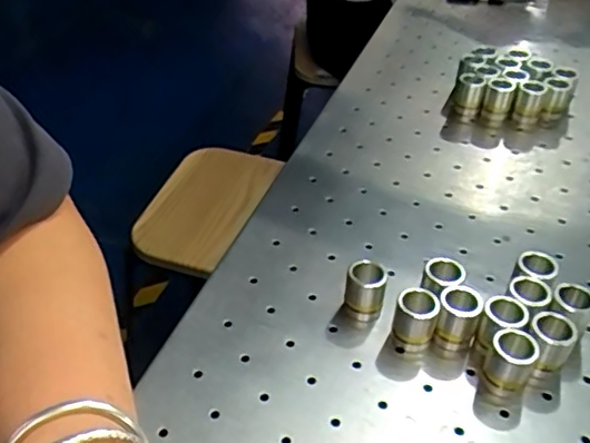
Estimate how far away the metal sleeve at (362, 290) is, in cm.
37.3
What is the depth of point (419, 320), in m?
0.35
